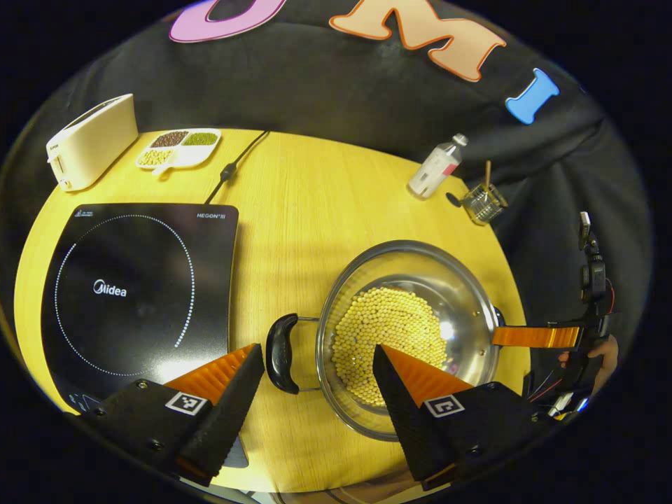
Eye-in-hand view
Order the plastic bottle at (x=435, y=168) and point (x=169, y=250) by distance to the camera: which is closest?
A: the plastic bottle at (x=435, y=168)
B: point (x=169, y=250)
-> B
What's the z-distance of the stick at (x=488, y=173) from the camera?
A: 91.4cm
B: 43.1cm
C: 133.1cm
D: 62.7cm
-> B
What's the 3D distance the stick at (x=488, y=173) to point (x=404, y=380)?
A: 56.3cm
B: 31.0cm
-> A
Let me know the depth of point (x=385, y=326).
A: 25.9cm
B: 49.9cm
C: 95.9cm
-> A
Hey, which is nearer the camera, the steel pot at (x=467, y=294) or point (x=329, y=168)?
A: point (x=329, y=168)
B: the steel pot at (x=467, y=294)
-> B
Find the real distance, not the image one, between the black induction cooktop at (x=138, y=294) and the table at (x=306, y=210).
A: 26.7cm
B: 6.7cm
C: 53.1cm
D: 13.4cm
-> A
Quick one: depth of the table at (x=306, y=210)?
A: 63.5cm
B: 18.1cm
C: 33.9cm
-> C
